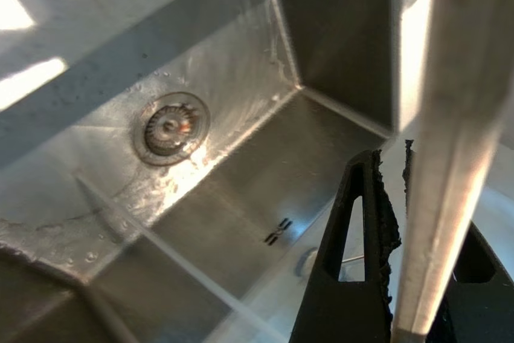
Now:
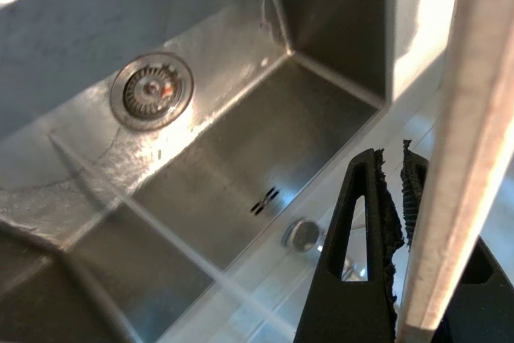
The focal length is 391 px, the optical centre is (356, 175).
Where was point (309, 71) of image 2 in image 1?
[318, 105]
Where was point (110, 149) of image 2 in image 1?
[130, 185]
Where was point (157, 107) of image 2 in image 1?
[176, 143]
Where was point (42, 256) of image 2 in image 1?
[64, 289]
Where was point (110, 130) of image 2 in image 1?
[130, 167]
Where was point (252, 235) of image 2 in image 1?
[266, 264]
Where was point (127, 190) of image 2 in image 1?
[146, 222]
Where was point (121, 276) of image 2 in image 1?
[140, 308]
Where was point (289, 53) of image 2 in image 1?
[299, 88]
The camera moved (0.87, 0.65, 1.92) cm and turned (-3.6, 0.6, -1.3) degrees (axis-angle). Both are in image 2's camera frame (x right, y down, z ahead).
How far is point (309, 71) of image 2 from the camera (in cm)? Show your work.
Same point in image 1: (318, 105)
Lens distortion: small
With the camera's turn undone = (318, 105) rotated by (3.6, -0.6, 1.3) degrees = (315, 78)
Disparity in y = 78 - 71 = 7 px, too small to triangulate
Depth by eye ~ 67.9 cm
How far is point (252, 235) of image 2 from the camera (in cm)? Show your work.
Same point in image 1: (266, 264)
Lens distortion: small
With the camera's turn undone = (266, 264) rotated by (3.6, -0.6, 1.3) degrees = (261, 237)
Disparity in x = 261 - 252 = 9 px, too small to triangulate
Depth by eye ~ 55.2 cm
